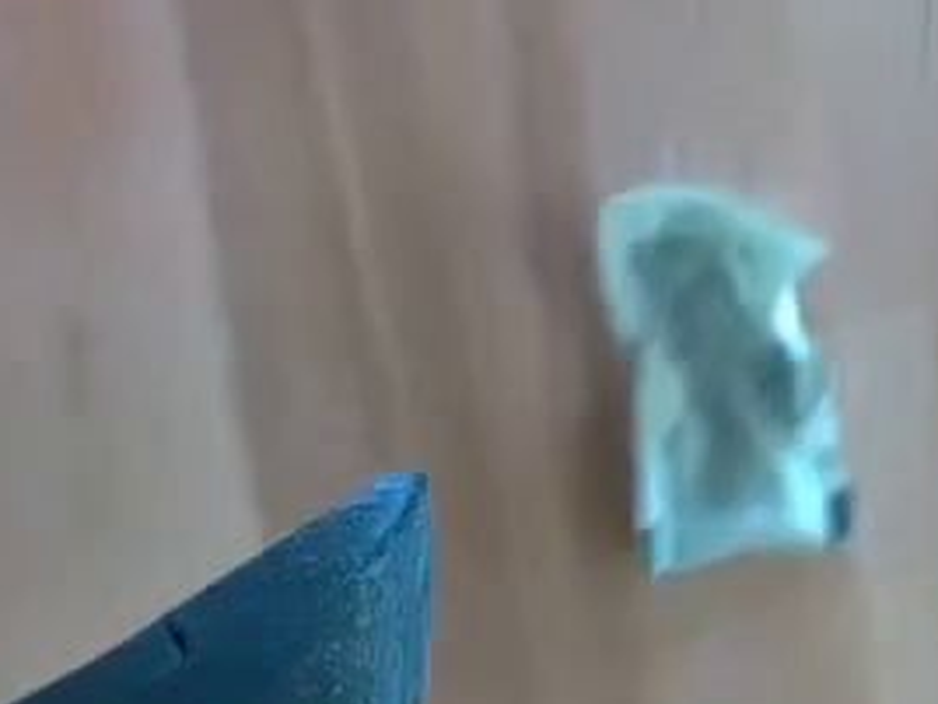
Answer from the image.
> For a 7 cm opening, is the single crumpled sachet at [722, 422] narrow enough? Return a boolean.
true
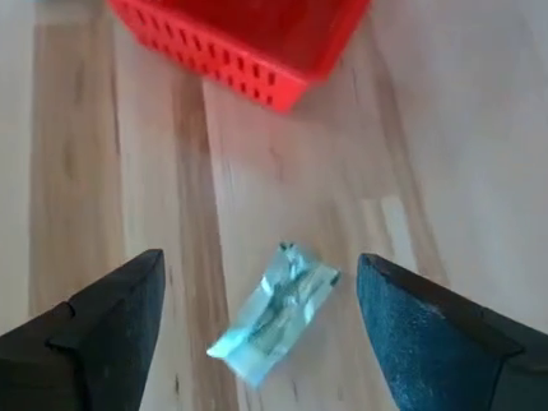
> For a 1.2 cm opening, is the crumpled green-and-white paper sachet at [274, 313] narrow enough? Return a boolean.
false
